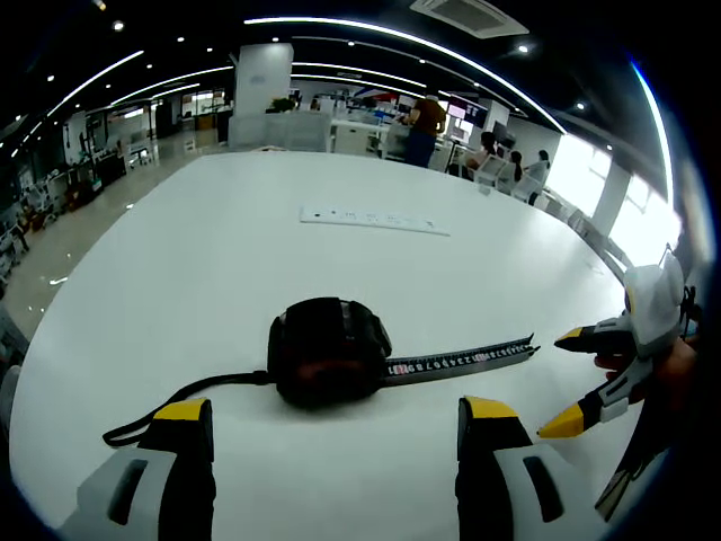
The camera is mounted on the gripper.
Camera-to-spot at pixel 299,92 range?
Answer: Roughly 4504 mm
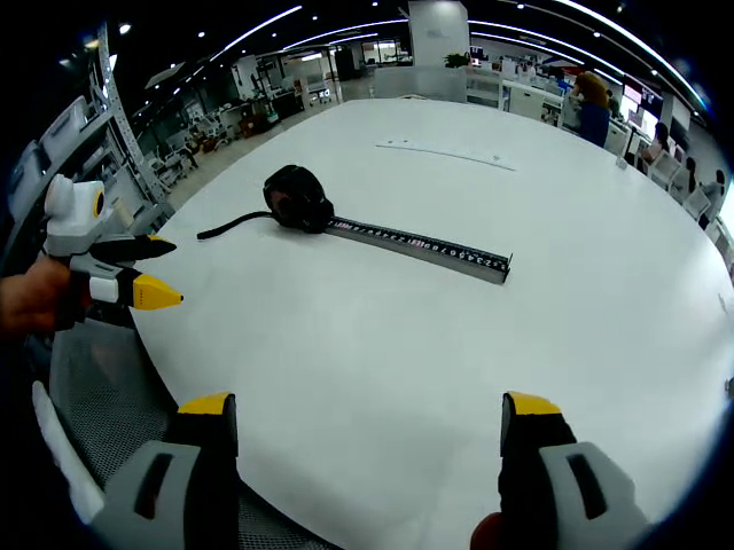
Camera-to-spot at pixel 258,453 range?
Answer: Roughly 158 mm
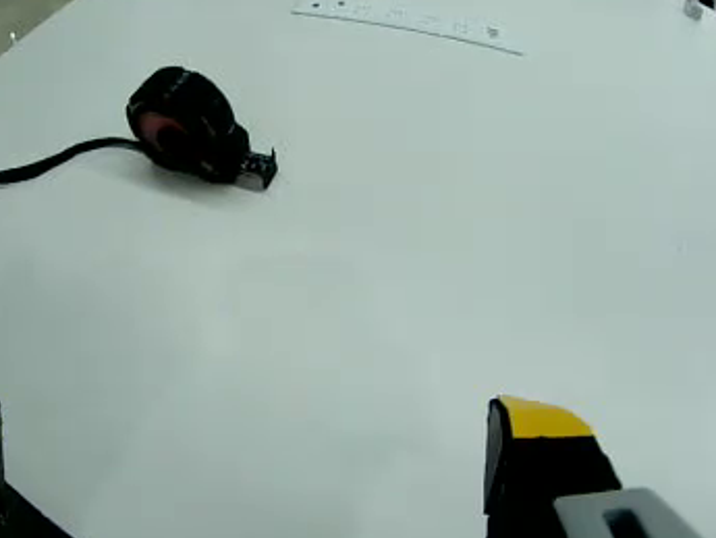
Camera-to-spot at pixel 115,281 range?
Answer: Roughly 282 mm
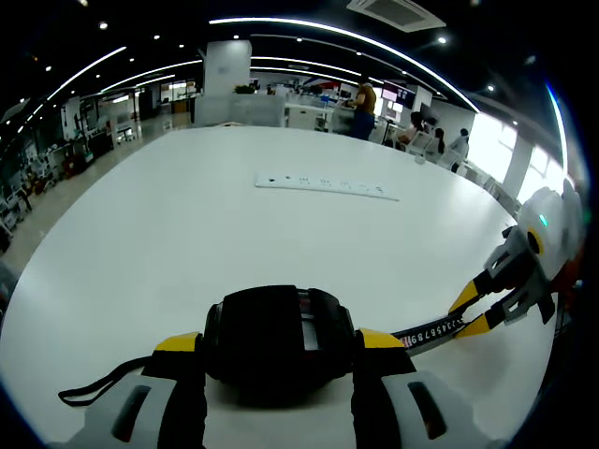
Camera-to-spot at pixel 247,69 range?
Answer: Roughly 3745 mm
